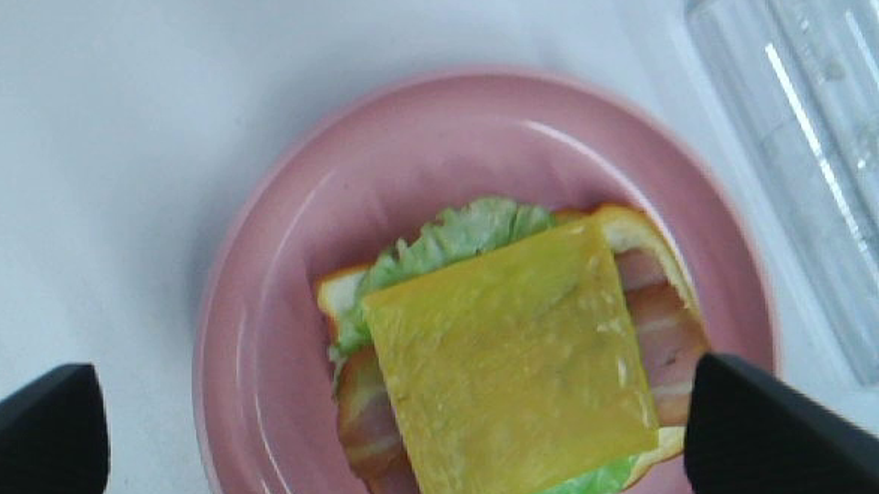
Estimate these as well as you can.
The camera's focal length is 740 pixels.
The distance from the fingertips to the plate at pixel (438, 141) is 17.0 cm.
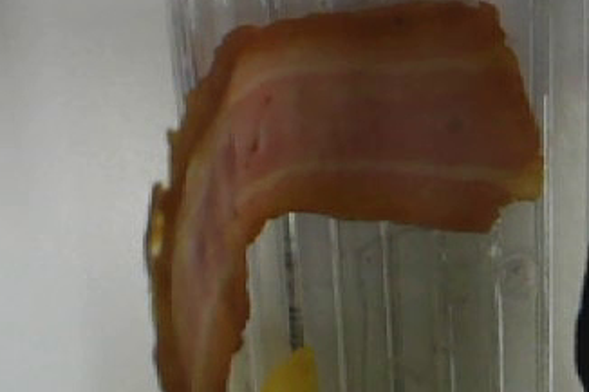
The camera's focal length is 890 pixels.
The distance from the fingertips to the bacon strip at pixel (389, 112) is 7.8 cm.
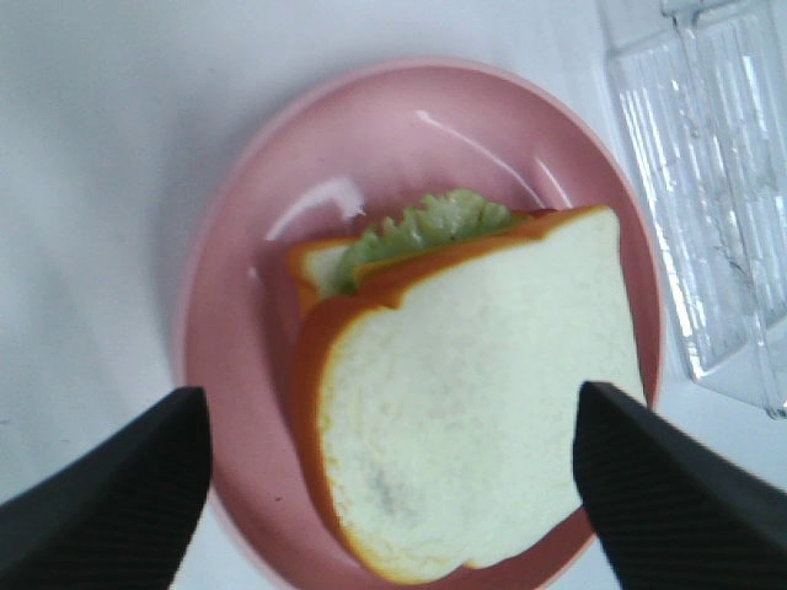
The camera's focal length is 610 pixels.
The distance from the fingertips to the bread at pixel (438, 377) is 7.7 cm.
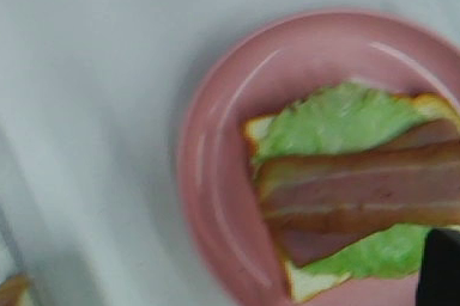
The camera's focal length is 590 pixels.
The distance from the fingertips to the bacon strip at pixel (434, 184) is 26.1 cm.
